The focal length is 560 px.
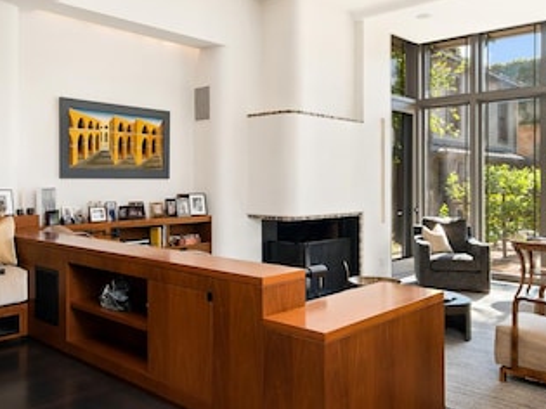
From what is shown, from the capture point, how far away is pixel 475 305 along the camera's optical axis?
6.43m

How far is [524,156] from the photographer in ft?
26.1

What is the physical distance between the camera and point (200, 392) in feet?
9.28

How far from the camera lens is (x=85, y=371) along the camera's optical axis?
3536 mm

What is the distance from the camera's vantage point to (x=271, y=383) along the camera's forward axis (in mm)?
2444

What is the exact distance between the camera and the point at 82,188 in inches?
222

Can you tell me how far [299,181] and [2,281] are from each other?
3435 mm

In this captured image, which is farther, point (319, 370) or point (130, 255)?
point (130, 255)

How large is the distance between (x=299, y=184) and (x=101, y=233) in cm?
228

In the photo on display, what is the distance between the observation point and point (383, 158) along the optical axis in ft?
25.5

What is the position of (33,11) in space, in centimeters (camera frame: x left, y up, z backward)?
(226, 181, -520)

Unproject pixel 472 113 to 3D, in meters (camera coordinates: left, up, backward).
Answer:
(-2.87, 1.31, -8.36)

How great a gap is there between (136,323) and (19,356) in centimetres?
120

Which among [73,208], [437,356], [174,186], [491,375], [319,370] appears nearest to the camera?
[319,370]

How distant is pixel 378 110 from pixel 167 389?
18.4ft

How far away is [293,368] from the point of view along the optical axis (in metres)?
2.34

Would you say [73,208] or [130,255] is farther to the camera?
[73,208]

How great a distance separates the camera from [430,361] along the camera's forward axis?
2.83 metres

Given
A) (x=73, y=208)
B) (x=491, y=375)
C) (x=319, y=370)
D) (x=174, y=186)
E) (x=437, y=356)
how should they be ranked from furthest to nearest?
(x=174, y=186) > (x=73, y=208) > (x=491, y=375) > (x=437, y=356) > (x=319, y=370)

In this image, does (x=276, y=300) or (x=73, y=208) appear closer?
(x=276, y=300)

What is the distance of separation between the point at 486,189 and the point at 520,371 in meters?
4.70

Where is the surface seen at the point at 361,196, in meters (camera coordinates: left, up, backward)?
(-1.14, 0.09, -7.43)

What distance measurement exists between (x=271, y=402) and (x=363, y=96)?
562 centimetres
